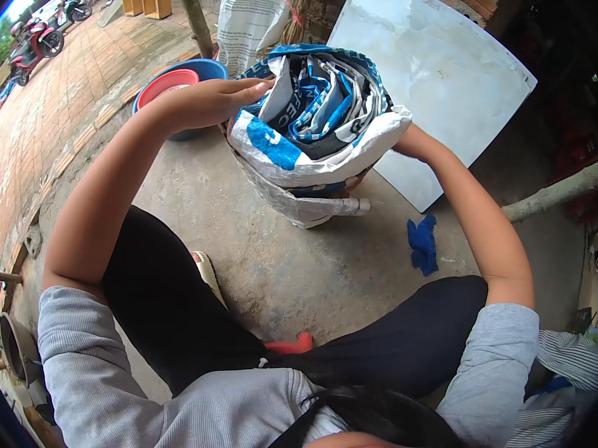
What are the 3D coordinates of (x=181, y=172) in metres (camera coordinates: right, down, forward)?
(-0.418, -0.186, 0.734)

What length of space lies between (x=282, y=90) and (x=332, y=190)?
131 mm

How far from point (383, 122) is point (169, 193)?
2.461ft

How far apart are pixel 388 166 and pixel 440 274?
16.24 inches

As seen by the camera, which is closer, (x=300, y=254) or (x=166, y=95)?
(x=166, y=95)

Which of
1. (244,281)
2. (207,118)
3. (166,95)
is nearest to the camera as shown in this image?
(166,95)

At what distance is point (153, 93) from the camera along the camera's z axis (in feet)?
2.165

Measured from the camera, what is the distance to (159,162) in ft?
2.417

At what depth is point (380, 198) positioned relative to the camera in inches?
28.53

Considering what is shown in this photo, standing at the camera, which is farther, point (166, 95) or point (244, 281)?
point (244, 281)

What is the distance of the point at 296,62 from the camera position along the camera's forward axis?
0.831 ft

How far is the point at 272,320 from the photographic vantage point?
0.638m

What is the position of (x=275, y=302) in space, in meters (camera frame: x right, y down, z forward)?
(-0.068, 0.233, 0.653)

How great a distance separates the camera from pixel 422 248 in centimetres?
66.1

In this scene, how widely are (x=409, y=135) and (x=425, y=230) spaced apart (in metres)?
0.474

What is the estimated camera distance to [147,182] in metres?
0.709

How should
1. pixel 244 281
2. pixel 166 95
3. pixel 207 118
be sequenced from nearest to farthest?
pixel 166 95, pixel 207 118, pixel 244 281

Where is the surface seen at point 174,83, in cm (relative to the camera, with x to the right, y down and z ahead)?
(-47.8, -54.9, 67.3)

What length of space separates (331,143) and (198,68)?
0.859m

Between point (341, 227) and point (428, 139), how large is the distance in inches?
17.13

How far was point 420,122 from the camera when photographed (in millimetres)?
563

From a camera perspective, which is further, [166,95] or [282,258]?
[282,258]

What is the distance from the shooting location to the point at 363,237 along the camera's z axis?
2.292ft
